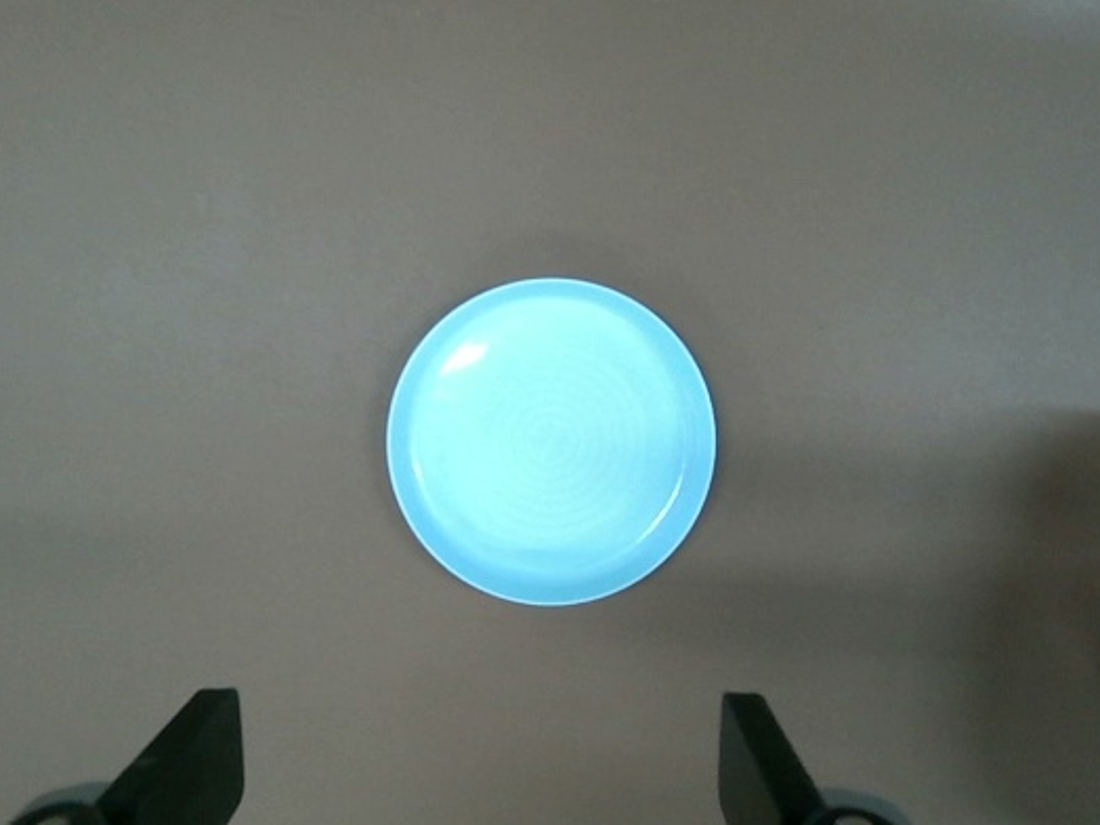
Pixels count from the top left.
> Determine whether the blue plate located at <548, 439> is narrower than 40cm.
yes
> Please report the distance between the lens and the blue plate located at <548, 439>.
It's about 47.3cm away.
